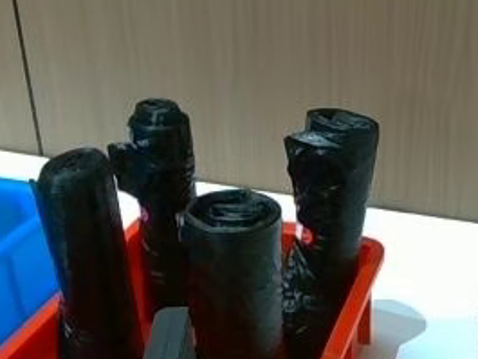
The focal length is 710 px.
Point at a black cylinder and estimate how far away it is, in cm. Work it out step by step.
Location: (98, 341)
Endpoints: (58, 275), (126, 266)
Apparent span = √((126 − 58)² + (275 − 266)²) = 69 px
Physical span ≈ 3.6 cm
Depth = focal length × physical span / apparent span = 710 × 3.6 / 69 = 37.0 cm
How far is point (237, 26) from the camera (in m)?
0.643
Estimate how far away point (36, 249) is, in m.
0.513
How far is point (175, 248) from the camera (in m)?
0.476
